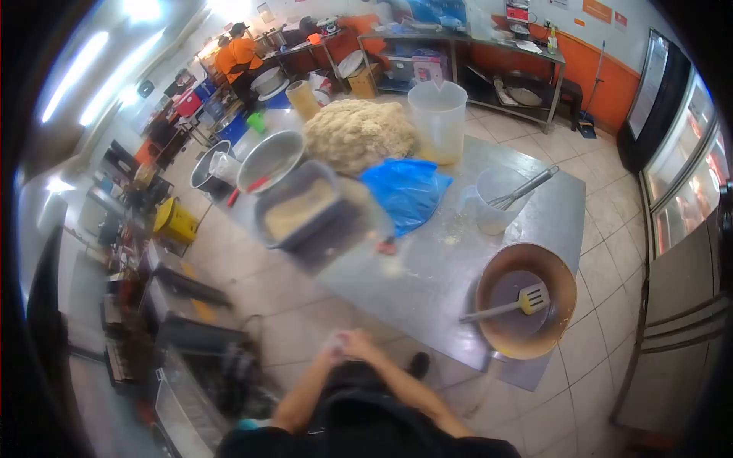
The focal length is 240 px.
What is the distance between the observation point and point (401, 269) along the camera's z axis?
0.707m

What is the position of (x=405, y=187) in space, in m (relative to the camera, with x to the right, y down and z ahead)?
(0.080, -0.149, 0.678)

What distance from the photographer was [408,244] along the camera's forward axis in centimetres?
72.8

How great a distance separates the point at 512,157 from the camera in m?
0.798

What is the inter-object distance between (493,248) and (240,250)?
2034 mm

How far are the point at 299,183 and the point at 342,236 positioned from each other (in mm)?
303

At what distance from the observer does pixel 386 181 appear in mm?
687

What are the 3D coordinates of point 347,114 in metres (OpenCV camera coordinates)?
(-0.109, -0.433, 0.737)

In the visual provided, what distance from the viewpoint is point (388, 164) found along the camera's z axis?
0.689m

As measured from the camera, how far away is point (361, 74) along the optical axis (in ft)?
7.802

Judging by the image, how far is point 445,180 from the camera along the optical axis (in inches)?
30.52

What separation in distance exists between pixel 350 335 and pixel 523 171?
820 mm

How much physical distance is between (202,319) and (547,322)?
8.004 ft

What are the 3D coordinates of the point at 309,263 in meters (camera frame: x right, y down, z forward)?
(-0.243, 0.091, 0.806)

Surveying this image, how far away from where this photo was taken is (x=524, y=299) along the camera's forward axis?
549 mm

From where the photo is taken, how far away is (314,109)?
0.850 metres
